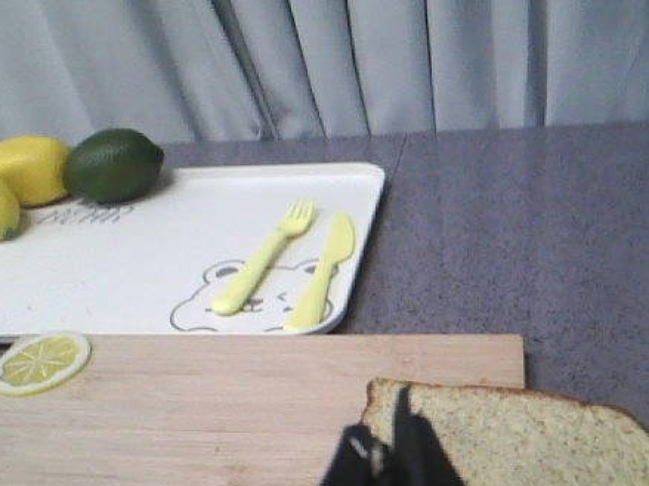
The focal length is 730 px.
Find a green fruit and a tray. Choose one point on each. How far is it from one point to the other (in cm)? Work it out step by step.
Green fruit: at (116, 166), depth ≈ 64.7 cm
Tray: at (138, 266), depth ≈ 57.5 cm
Difference in the image plane ≈ 10.0 cm
Depth difference = 64.7 - 57.5 = 7.2 cm
Distance = √(difference in the image plane² + depth difference²) = √(10.0² + 7.2²) = 12.3 cm
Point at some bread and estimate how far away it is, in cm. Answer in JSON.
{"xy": [568, 473], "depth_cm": 32.4}
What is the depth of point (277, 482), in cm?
35.7
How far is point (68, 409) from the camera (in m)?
0.418
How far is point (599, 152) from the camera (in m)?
0.676
